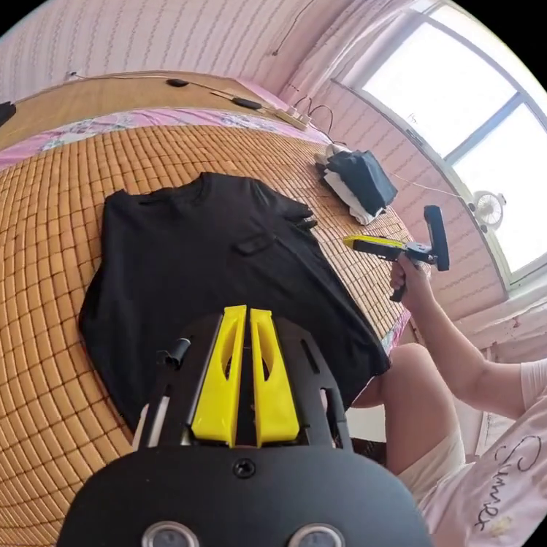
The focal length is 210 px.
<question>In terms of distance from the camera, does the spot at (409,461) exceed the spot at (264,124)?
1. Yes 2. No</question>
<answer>2. No</answer>
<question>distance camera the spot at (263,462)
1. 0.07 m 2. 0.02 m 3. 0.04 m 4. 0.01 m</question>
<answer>3. 0.04 m</answer>
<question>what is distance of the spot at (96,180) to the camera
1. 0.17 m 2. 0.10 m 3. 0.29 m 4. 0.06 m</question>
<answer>3. 0.29 m</answer>
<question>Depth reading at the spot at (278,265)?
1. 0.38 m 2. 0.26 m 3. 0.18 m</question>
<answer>1. 0.38 m</answer>
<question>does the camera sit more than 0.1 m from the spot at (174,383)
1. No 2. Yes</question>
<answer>1. No</answer>
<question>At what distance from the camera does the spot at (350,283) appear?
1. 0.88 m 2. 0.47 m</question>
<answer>2. 0.47 m</answer>
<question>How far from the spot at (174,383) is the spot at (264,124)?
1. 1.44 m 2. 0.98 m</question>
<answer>2. 0.98 m</answer>
